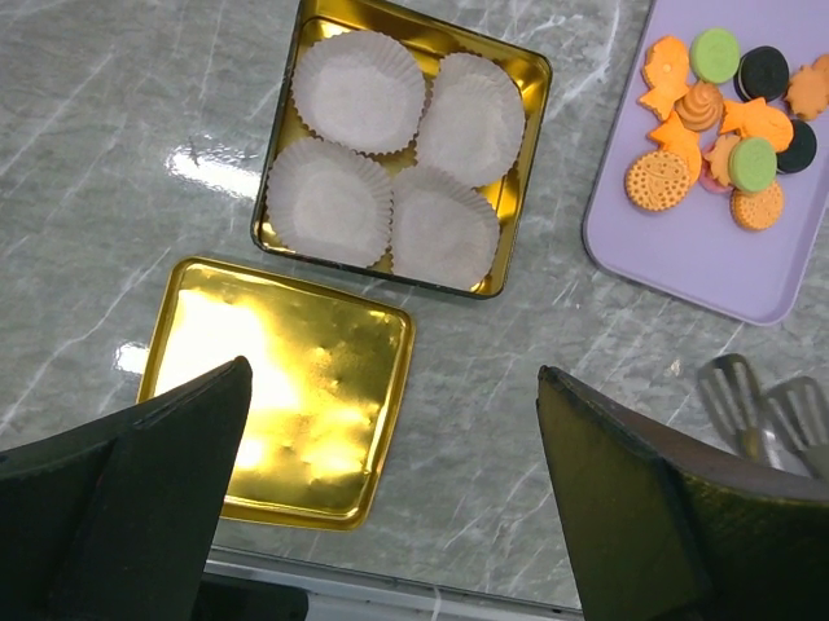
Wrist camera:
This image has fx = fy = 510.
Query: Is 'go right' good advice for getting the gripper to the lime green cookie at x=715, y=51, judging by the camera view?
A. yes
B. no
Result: A
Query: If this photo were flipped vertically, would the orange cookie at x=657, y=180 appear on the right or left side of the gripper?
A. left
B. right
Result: B
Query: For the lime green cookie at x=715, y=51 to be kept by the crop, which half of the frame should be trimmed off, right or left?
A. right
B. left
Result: B
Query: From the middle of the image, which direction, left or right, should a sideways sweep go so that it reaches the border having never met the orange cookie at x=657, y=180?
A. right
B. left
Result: B
